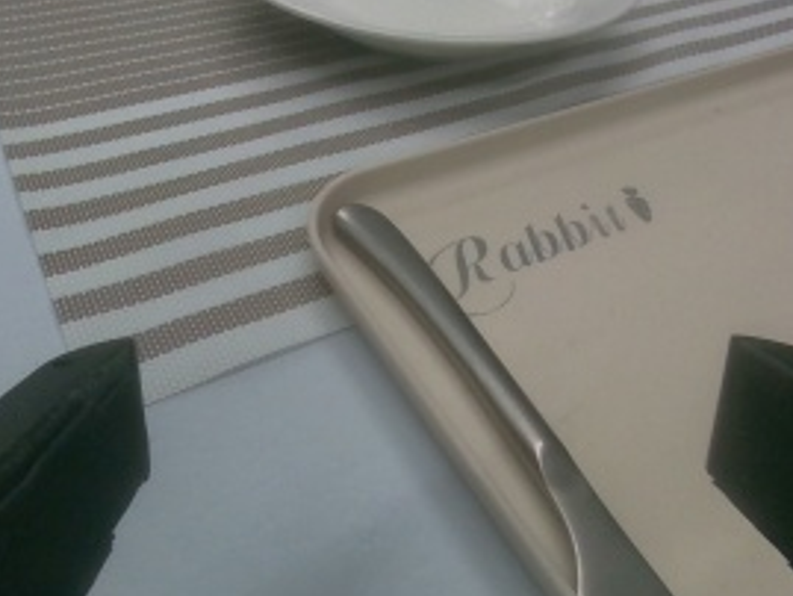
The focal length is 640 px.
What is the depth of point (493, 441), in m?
0.171
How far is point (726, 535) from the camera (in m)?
0.159
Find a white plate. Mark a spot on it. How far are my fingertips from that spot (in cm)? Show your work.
Where the fingertips would meet: pixel (420, 367), depth ≈ 11.4 cm
White plate: pixel (423, 13), depth ≈ 33.0 cm
Ahead = object depth - fingertip depth = 33.0 - 11.4 = 21.6 cm
Right of the fingertips ≈ 2.0 cm
Down from the fingertips ≈ -16.9 cm
Straight-line distance = sqrt(ahead^2 + right^2 + down^2) = sqrt(21.6^2 + 2.0^2 + (-16.9)^2) = 27.5 cm
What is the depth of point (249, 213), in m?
0.226
